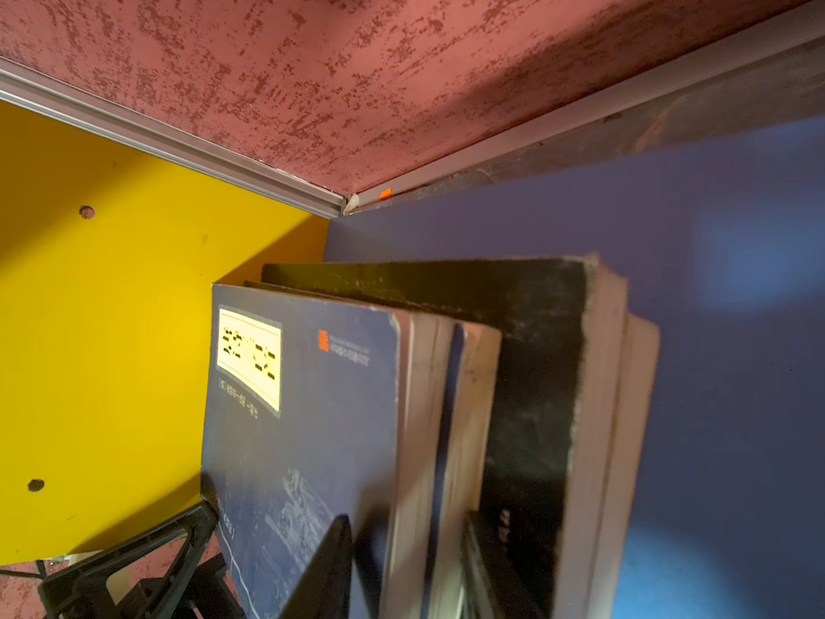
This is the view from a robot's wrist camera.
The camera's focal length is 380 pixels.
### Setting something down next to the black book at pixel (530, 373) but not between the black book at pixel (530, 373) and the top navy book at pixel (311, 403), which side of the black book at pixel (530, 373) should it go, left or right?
Right.

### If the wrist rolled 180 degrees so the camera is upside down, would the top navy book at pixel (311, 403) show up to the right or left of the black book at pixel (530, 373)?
Right.

